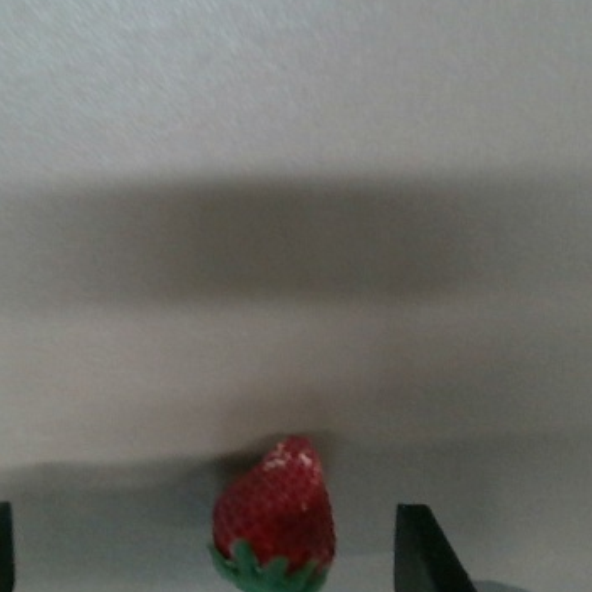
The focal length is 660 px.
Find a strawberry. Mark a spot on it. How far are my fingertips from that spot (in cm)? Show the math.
Where the fingertips would meet: at (205, 519), depth ~ 16.4 cm
Strawberry: at (272, 527), depth ~ 14.9 cm
Ahead = object depth - fingertip depth = 14.9 - 16.4 = -1.5 cm
Right of the fingertips ~ 1.6 cm
Down from the fingertips ~ -0.4 cm
Distance = sqrt(ahead**2 + right**2 + down**2) = sqrt((-1.5)**2 + 1.6**2 + (-0.4)**2) = 2.2 cm
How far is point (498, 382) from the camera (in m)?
0.166
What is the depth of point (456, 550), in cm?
17.7
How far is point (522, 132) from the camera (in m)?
0.151
